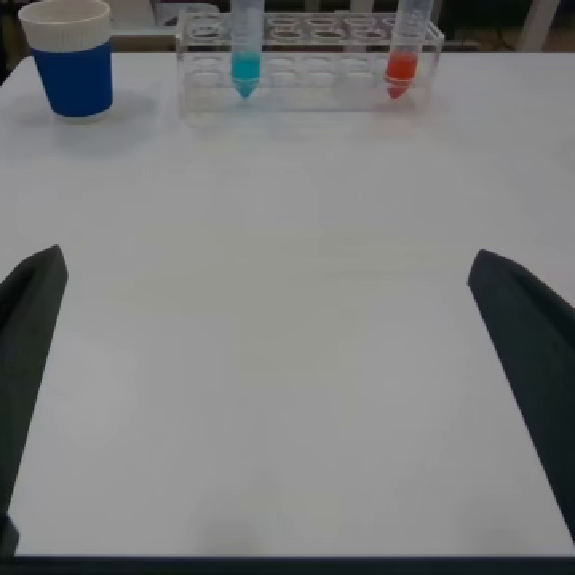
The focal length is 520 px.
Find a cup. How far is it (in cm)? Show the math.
Pixel: (67, 24)
Opposite edges: (35, 61), (110, 59)
Span in pixels = sqrt((110 - 35)**2 + (61 - 59)**2) = 75 px
Physical span ~ 6.4 cm
Distance from the camera = focal length * physical span / span in pixels = 520 * 6.4 / 75 = 44.4 cm
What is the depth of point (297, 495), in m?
0.228
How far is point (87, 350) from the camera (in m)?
0.286
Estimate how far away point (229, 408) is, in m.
0.261
